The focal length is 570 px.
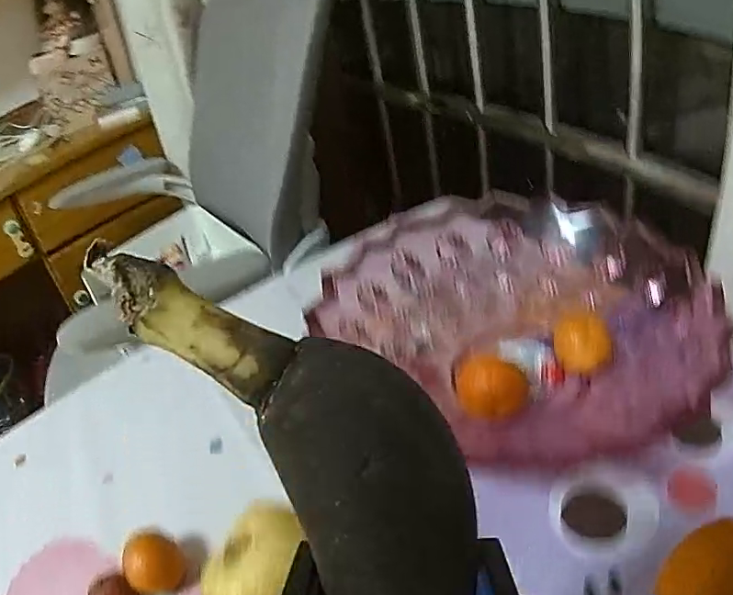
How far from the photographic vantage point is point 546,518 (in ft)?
0.960

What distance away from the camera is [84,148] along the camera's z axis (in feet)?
3.379

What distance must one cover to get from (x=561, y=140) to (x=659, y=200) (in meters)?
0.136

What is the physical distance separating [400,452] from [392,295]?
1.118ft

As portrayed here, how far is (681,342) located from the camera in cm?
32.8

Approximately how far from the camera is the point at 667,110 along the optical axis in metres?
0.479

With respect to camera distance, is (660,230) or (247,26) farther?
(247,26)

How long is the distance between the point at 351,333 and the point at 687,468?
23.8 cm

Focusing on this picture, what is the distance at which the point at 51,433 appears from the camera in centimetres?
43.1

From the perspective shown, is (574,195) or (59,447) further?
(574,195)

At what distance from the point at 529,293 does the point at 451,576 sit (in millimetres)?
373

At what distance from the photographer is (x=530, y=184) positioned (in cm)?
68.5

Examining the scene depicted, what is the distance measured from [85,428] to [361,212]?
747 millimetres

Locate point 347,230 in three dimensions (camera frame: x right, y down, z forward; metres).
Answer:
(-0.036, -0.131, 1.093)

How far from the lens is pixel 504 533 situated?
0.290 metres

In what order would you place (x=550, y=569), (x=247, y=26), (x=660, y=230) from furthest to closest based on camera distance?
1. (x=247, y=26)
2. (x=660, y=230)
3. (x=550, y=569)

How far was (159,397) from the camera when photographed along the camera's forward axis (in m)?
0.442

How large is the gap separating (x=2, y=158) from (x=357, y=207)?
915 mm

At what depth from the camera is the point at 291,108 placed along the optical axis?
59.9cm

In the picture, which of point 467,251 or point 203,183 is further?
point 203,183

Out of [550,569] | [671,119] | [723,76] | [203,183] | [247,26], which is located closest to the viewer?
[550,569]

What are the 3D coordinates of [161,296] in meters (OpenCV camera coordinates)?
(-0.034, -0.001, 0.090)

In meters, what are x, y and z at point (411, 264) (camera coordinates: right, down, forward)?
(0.034, -0.026, 0.443)
